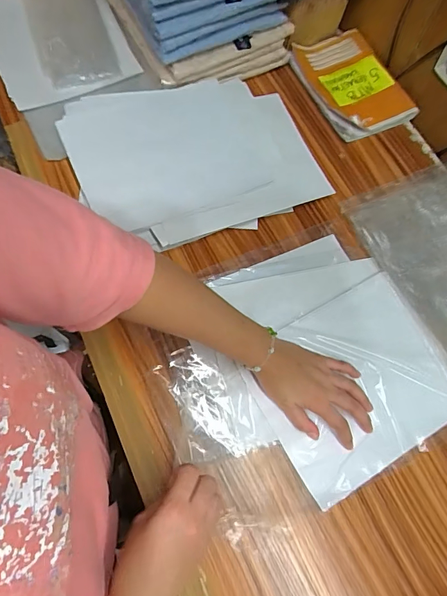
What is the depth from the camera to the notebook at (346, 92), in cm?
65.2
